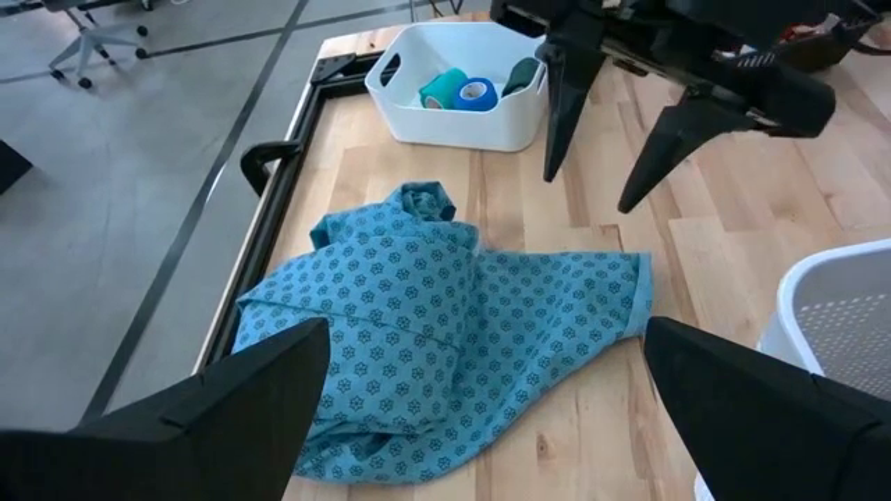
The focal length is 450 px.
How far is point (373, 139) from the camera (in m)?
0.562
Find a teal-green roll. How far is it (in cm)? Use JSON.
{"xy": [437, 92], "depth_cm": 51.8}
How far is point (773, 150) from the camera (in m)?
0.424
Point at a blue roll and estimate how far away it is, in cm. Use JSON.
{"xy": [475, 96], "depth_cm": 48.8}
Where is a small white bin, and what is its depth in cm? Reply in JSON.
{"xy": [478, 48], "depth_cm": 55.1}
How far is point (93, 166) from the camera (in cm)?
225.6
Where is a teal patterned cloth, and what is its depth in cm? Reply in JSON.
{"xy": [468, 324], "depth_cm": 35.7}
